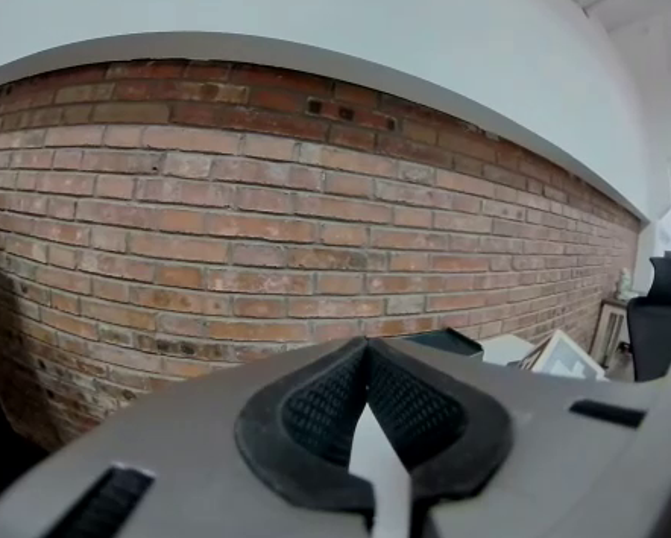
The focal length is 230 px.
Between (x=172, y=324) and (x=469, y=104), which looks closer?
(x=469, y=104)

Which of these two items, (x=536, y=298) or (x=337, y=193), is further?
(x=536, y=298)

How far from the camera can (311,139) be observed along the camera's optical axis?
46.6 centimetres

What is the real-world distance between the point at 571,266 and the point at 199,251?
4.783 ft

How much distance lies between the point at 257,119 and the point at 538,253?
104.2cm

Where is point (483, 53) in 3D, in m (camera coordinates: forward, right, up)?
(0.347, 0.369, 0.539)

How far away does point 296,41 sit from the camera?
0.287 metres

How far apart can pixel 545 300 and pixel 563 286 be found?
176 millimetres

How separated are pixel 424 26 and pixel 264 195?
0.536m

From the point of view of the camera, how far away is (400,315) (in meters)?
0.602

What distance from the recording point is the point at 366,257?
550mm

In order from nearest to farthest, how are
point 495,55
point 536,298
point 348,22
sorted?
point 348,22
point 495,55
point 536,298

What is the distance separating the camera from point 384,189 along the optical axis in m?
0.523

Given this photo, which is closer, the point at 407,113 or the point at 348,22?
the point at 348,22

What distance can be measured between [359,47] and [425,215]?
42.4 centimetres

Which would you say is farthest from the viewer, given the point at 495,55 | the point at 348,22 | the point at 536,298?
the point at 536,298

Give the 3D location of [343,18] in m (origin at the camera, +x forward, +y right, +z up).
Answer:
(0.285, -0.002, 0.477)

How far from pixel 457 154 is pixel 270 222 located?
0.541 m

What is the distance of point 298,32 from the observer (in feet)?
0.925

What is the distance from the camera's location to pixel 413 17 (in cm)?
30.1

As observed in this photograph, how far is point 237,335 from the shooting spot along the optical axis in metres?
0.530

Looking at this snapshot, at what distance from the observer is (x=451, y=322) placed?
65.0 centimetres

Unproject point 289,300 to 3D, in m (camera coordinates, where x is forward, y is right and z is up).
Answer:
(0.535, -0.106, -0.072)
